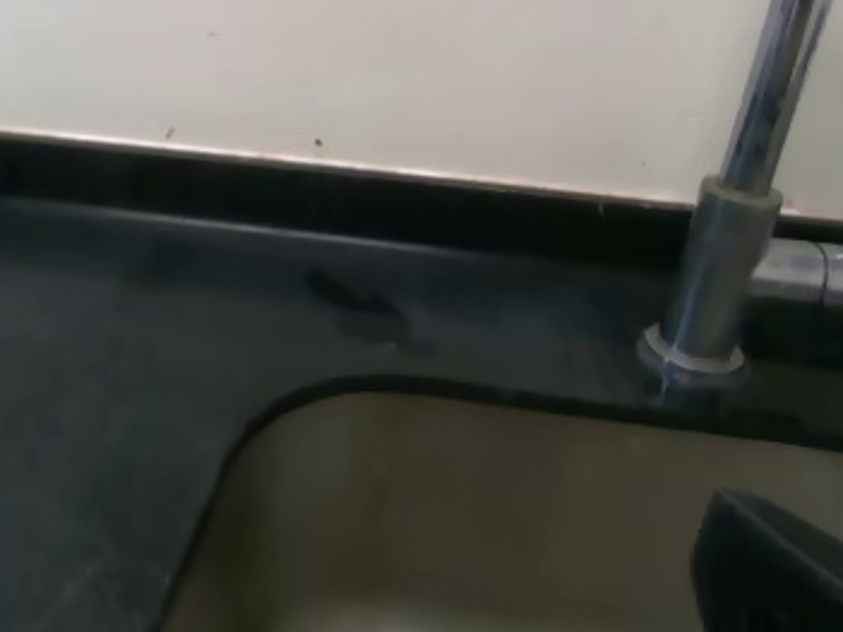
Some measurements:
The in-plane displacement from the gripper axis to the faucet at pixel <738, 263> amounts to 20.0 centimeters right and 11.4 centimeters down.
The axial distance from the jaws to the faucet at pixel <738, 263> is 26.3 centimeters.
